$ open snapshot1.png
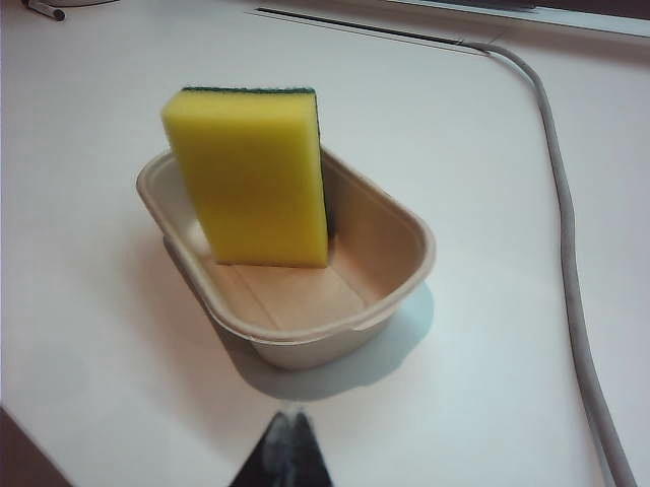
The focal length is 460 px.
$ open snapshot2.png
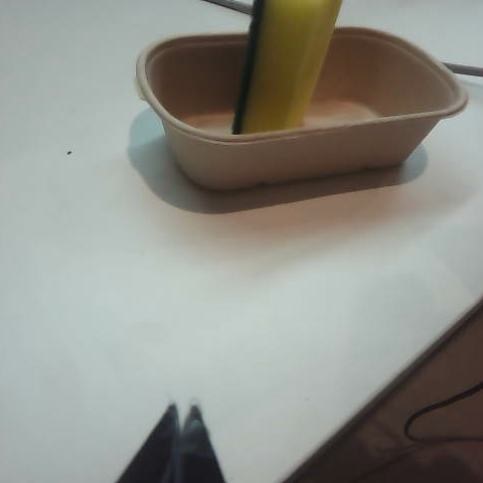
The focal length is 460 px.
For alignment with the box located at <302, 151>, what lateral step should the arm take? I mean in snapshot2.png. right 5 cm
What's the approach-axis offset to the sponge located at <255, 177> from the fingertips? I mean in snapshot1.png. around 15 cm
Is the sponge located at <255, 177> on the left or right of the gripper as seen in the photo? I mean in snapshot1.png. left
